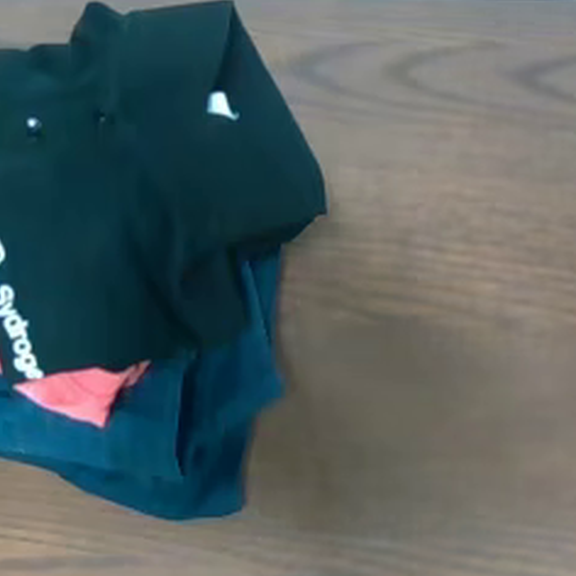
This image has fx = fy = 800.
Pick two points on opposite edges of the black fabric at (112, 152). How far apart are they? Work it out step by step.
True size ≈ 20.2 cm
Endpoints: (69, 41), (189, 351)
Size in pixels = √((189 - 69)² + (351 - 41)²) = 332 px
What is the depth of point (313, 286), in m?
0.60
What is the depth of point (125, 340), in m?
0.44
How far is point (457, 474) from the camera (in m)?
0.53
